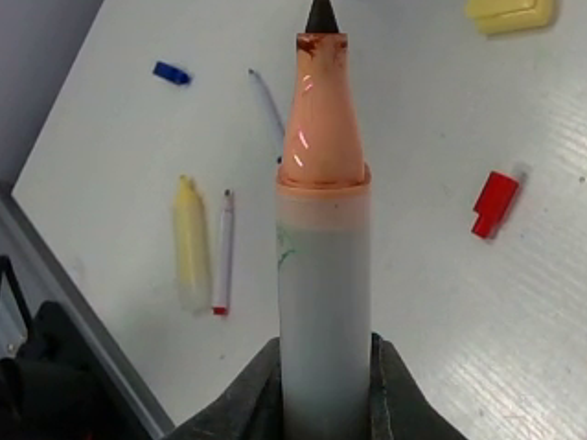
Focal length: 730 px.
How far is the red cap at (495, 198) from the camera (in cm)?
37.1
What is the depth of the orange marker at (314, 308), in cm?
10.7
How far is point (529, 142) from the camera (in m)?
0.38
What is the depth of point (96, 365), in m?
0.56
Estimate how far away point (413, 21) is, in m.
0.44
